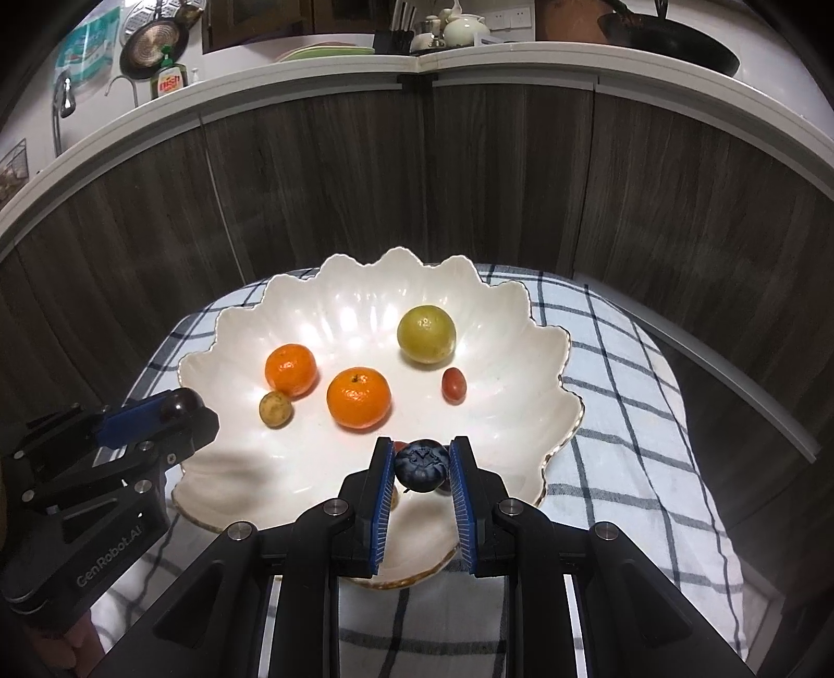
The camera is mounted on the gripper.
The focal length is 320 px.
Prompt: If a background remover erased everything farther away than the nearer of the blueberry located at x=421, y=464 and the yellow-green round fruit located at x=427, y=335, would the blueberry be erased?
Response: no

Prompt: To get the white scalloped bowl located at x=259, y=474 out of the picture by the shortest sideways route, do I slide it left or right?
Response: left

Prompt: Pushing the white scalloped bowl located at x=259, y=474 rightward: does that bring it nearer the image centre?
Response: yes

